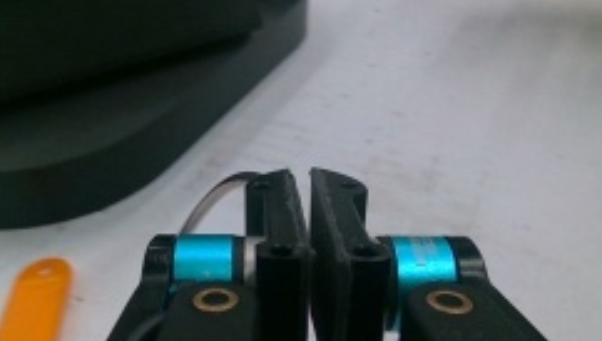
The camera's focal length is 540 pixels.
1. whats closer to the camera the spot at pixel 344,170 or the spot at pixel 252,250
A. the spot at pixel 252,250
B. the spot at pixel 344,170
A
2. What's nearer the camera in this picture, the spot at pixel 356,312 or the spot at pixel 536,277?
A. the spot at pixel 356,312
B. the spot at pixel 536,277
A
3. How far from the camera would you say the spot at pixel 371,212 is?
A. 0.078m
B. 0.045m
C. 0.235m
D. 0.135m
C
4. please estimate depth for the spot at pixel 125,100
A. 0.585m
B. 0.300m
B
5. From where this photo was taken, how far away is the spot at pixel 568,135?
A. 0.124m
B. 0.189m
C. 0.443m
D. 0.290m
D
